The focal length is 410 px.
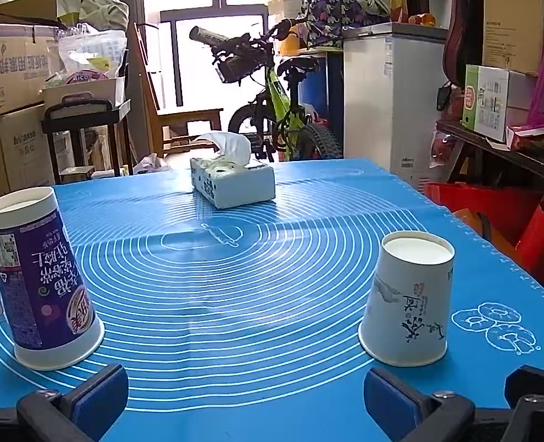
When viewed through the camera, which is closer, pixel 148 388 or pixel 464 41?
pixel 148 388

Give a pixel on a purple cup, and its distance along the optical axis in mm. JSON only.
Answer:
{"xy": [41, 278], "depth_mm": 241}

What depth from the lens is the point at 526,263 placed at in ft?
2.793

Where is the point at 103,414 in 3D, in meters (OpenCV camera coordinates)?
(-0.051, 0.057, 0.107)

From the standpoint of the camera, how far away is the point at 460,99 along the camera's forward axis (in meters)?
1.324

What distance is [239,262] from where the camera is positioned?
41.1 cm

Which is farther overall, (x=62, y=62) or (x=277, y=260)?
(x=62, y=62)

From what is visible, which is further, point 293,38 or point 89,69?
point 293,38

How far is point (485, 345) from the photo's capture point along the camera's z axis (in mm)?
275

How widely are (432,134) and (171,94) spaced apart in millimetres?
2203

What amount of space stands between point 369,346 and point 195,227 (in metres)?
0.291

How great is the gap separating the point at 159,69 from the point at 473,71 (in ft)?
7.516

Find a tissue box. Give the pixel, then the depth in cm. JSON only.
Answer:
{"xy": [232, 181], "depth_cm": 55.0}

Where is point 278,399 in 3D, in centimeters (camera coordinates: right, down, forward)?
(0.5, 10.9, 23.7)

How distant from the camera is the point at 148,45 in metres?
2.305

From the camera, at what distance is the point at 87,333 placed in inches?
10.82

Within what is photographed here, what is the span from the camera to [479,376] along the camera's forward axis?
244mm

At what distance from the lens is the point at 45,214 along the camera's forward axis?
9.52 inches

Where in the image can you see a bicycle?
(276, 94)

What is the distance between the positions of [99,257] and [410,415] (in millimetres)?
404
